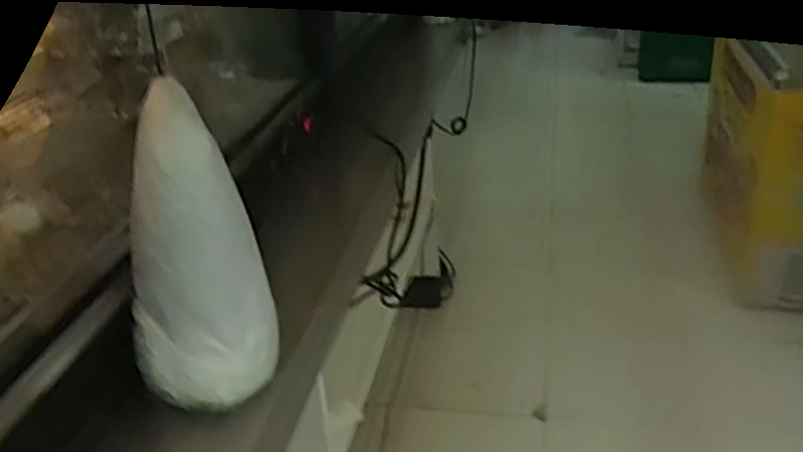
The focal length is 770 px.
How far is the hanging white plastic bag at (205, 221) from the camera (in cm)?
78.8
